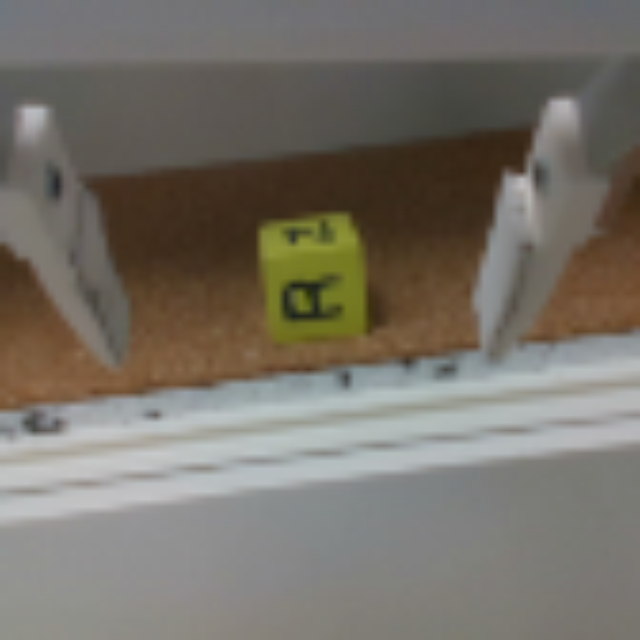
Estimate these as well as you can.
**Give me the range from the camera to point (476, 620). Round it.**
19 cm

**Point to the yellow block.**
(316, 278)

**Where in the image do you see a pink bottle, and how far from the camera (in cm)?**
not found

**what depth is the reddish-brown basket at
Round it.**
reddish-brown basket not found

